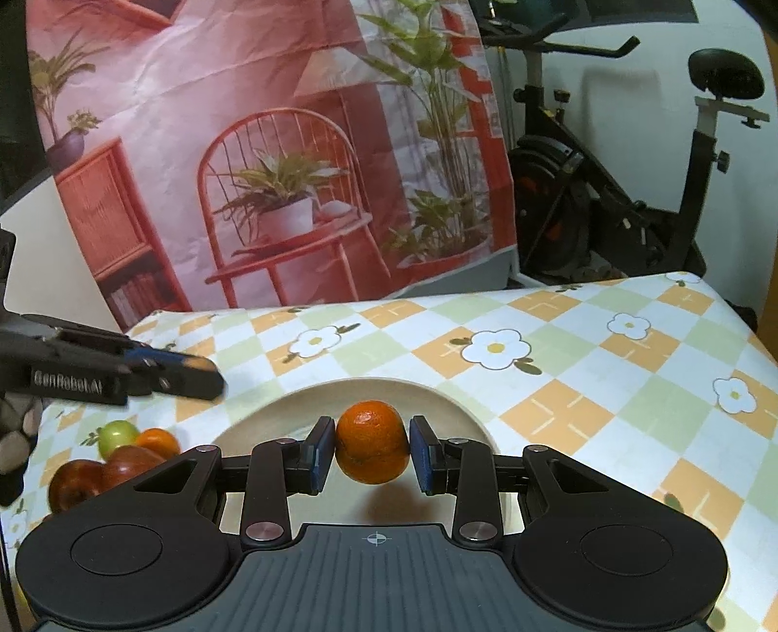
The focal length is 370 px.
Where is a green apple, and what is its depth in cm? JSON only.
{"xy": [117, 433], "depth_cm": 24.4}
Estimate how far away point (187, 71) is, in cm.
59.0
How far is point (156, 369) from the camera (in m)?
0.156
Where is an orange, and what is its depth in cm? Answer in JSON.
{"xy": [371, 440], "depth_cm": 13.1}
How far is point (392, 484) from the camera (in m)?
0.194
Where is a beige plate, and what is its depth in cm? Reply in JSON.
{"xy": [346, 501], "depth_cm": 19.3}
